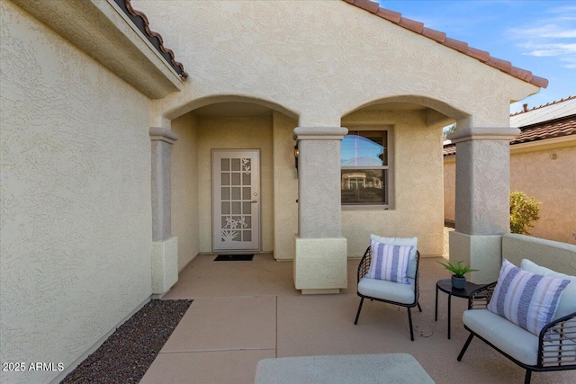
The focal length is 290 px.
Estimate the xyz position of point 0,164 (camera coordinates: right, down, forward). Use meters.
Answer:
(-2.13, -0.21, 2.17)

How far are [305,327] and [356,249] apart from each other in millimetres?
3659

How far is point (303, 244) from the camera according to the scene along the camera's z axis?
15.5ft

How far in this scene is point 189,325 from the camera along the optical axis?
12.5 ft

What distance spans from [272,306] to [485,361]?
8.63 feet

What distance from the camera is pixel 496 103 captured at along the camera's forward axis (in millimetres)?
4863

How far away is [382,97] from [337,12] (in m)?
1.55

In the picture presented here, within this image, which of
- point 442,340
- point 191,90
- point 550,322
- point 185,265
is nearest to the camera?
point 550,322

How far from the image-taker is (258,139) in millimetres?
7570

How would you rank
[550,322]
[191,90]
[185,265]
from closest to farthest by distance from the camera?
[550,322] < [191,90] < [185,265]

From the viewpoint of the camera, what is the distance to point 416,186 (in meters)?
7.11

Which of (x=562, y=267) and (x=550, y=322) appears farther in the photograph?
(x=562, y=267)

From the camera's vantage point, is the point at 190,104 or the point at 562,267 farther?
the point at 190,104

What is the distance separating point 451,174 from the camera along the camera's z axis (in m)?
12.2

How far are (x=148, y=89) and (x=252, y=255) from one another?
454 centimetres

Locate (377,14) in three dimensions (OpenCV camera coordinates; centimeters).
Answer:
(144, -286, 473)

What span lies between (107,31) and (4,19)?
815mm

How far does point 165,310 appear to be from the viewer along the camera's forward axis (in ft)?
14.0

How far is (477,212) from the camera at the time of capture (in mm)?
4828

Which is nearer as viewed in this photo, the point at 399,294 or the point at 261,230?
the point at 399,294

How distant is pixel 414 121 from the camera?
708 cm

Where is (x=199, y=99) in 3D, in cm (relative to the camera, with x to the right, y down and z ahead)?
(-141, -147, 466)

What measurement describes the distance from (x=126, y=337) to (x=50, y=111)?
8.63ft
